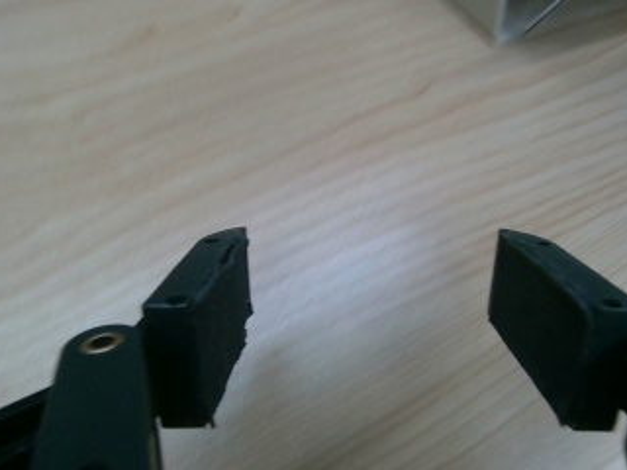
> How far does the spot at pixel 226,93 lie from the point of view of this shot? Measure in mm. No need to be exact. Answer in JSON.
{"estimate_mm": 180}
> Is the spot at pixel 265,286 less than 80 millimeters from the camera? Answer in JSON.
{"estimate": false}
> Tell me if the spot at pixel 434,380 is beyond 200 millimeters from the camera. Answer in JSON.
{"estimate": false}
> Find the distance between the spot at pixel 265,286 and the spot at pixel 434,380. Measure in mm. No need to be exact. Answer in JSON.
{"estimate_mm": 57}
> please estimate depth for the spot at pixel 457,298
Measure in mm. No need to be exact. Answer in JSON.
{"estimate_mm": 130}
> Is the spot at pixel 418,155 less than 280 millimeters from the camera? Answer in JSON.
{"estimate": true}
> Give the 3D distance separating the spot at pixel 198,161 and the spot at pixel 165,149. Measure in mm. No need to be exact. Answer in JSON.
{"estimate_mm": 15}
